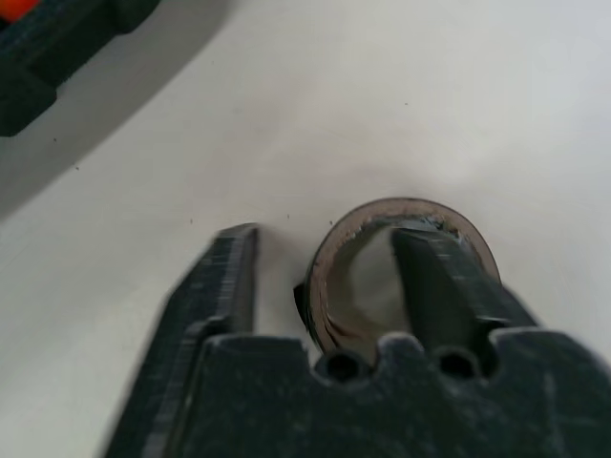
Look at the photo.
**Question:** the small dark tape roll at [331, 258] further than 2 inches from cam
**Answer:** yes

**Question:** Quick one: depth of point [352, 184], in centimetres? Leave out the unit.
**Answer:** 11.5

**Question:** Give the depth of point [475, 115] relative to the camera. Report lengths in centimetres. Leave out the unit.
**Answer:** 12.1

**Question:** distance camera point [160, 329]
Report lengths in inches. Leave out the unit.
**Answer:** 2.5

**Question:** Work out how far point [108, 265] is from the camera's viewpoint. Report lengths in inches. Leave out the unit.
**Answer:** 4.4

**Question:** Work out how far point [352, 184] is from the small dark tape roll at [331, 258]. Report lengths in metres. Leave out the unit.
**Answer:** 0.024

